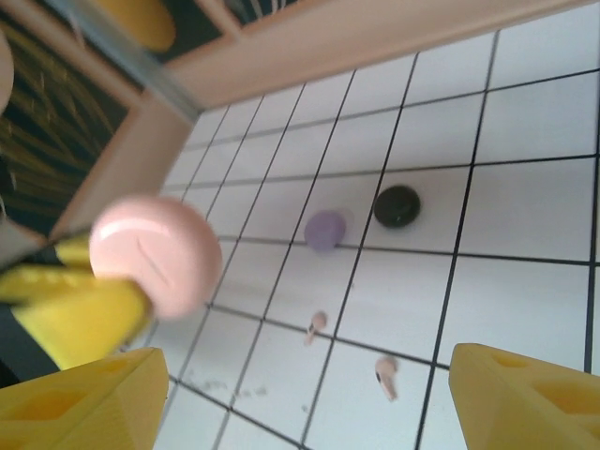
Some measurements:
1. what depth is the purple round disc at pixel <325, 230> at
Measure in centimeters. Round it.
Roughly 42 centimeters.
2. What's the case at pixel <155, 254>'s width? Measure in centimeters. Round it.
3 centimeters
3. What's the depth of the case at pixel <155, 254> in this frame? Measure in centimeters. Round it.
The camera is 13 centimeters from the case at pixel <155, 254>.
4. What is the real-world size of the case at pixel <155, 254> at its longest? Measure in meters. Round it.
Maybe 0.05 meters.
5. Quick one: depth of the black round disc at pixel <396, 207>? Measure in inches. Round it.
Roughly 15 inches.
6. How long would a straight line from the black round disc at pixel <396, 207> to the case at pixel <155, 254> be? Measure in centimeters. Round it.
Straight line: 29 centimeters.
